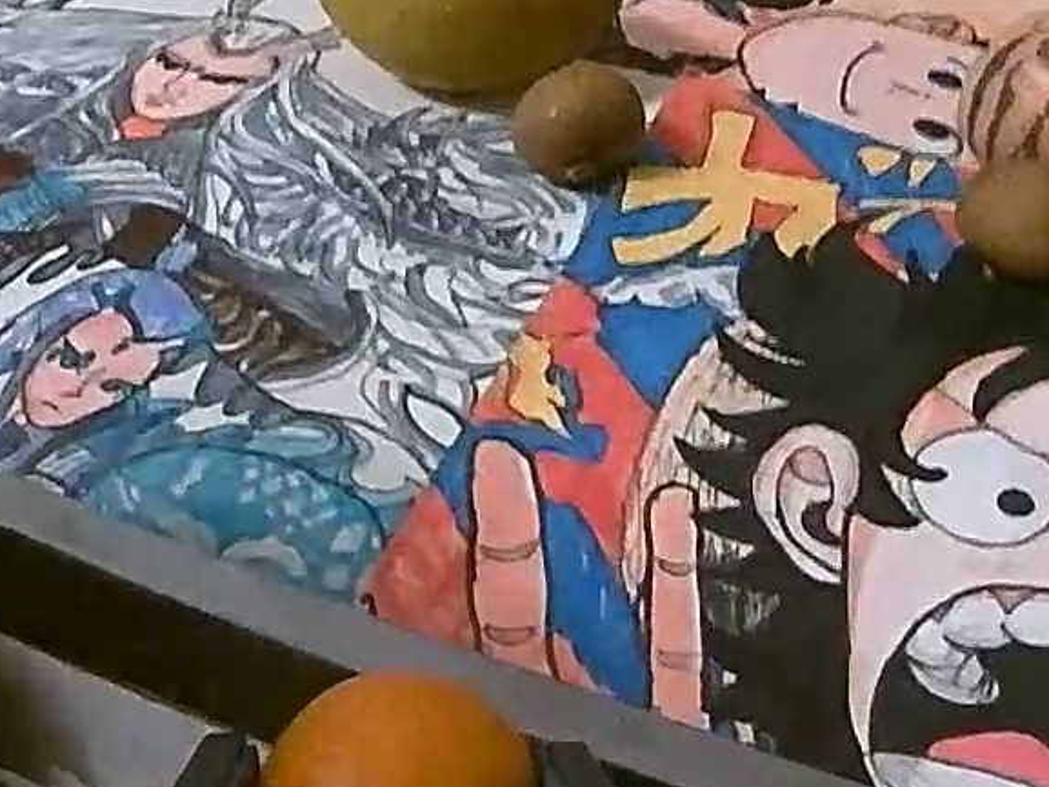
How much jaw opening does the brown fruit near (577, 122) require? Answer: Approximately 0.029 meters.
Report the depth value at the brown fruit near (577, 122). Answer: Approximately 0.285 meters.
